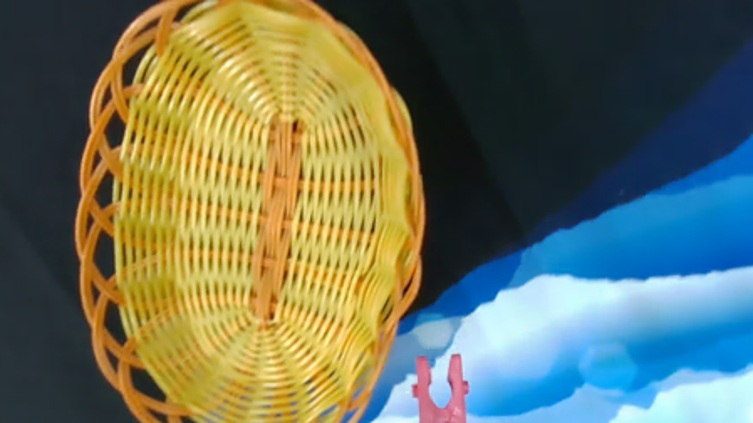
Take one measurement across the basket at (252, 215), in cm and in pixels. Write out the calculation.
Physical size ~ 15.0 cm
Opposite edges: (77, 211), (421, 235)
Apparent size = sqrt((421 - 77)**2 + (235 - 211)**2) = 345 px
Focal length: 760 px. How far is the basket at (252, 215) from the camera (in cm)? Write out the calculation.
Distance from the camera = focal length * physical size / apparent size = 760 * 15.0 / 345 = 33.0 cm
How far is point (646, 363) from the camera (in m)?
0.339
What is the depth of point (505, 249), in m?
0.334
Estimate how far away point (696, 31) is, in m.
0.288
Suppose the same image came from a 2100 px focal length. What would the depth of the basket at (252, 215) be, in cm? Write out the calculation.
Distance from the camera = focal length * physical size / apparent size = 2100 * 15.0 / 345 = 91.3 cm
